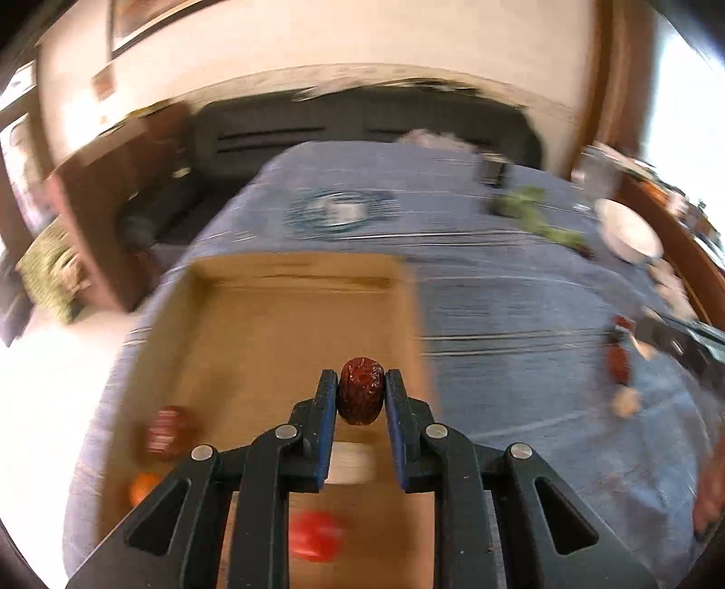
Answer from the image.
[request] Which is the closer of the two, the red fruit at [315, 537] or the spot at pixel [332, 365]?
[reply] The red fruit at [315, 537].
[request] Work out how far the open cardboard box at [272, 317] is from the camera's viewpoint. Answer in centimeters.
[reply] 23.2 centimeters.
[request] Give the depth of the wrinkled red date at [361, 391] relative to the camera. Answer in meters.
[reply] 0.113 meters.
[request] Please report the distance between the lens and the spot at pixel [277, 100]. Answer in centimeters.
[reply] 102.3 centimeters.
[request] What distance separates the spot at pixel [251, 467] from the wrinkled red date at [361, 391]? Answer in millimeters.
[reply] 59 millimeters.
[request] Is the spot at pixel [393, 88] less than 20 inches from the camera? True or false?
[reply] False.
